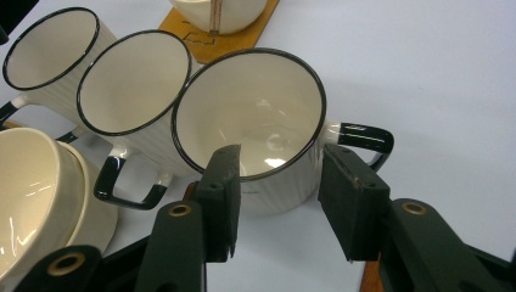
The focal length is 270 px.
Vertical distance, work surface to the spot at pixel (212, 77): 8.9cm
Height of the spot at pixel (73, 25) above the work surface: 8.3cm
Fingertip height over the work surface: 11.3cm
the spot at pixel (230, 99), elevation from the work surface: 6.1cm
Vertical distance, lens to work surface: 21.9cm
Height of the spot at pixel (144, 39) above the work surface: 9.0cm
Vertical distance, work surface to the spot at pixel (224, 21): 3.8cm
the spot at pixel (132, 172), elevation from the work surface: 0.0cm
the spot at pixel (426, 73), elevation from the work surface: 0.0cm
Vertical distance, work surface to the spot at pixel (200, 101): 8.2cm
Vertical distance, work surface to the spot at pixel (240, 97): 5.8cm
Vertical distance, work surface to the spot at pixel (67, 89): 8.4cm
